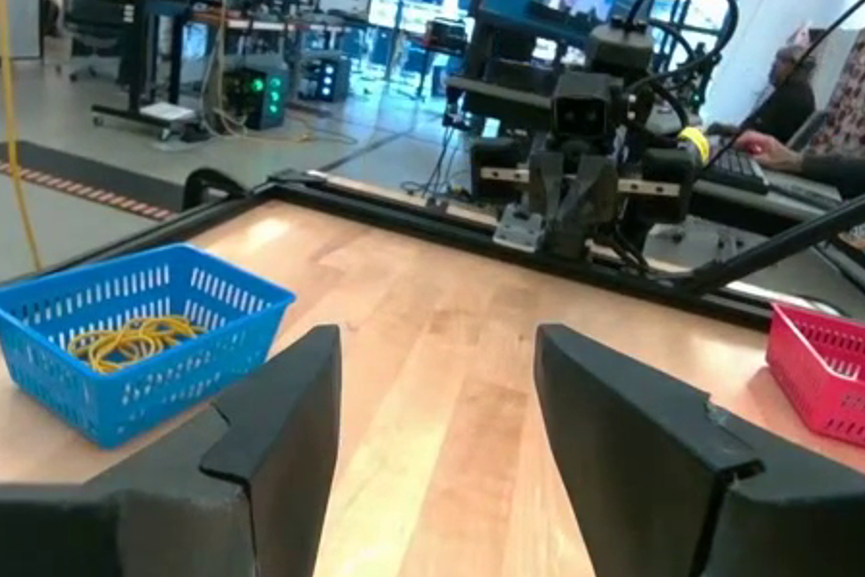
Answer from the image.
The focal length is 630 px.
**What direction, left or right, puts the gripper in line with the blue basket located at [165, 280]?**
Measured against the claw, the blue basket lies left.

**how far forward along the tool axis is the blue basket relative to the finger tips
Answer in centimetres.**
The axial distance from the jaws to the blue basket is 32.2 cm.

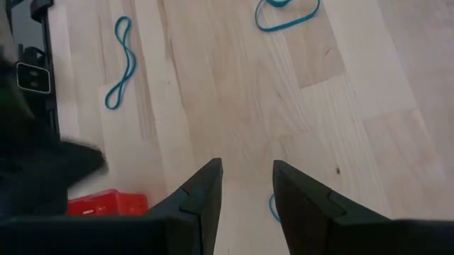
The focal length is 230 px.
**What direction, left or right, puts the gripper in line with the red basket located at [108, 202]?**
Measured against the claw, the red basket lies left.

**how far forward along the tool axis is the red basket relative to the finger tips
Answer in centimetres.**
The axial distance from the jaws to the red basket is 11.3 cm.

